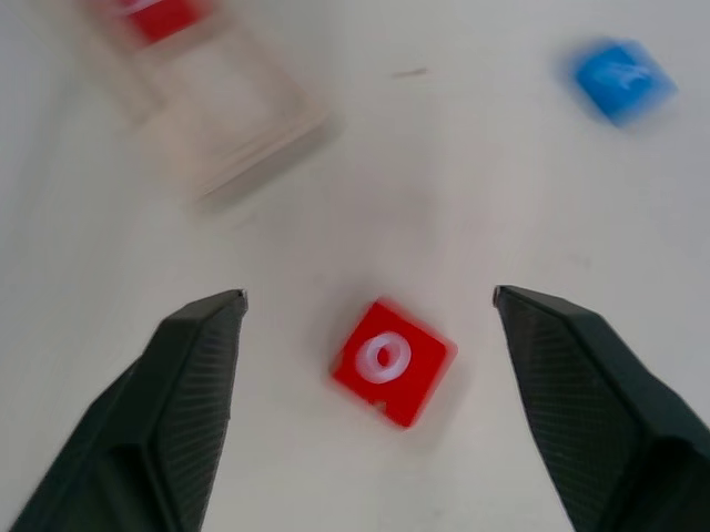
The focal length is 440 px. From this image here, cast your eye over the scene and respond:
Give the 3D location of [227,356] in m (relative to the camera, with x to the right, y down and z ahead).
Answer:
(-0.025, 0.019, 0.090)

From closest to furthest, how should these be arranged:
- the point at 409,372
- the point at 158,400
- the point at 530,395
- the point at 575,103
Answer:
the point at 158,400
the point at 530,395
the point at 409,372
the point at 575,103

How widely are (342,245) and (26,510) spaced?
0.142 m

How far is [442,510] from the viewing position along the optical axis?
0.501 feet

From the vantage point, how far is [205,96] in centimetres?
20.0

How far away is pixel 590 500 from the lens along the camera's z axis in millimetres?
68

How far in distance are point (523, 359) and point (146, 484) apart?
0.073 m

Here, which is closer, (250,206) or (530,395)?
(530,395)

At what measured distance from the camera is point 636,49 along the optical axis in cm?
20.6

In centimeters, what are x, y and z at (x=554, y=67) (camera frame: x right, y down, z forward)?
(10.0, -9.6, 21.0)

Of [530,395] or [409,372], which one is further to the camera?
[409,372]

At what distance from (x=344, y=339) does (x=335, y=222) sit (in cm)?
5.1

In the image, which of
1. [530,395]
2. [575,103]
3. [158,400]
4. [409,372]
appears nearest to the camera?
[158,400]

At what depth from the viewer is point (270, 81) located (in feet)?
0.663

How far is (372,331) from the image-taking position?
0.156m

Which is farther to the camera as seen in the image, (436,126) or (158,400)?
(436,126)

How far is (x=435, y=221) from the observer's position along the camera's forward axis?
189 millimetres

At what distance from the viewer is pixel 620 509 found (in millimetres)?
62

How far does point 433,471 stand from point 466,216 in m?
0.104

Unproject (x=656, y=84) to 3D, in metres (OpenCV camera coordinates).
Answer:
(0.138, -0.081, 0.194)

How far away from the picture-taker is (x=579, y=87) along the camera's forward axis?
20.8 cm

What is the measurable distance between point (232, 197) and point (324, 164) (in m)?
0.043
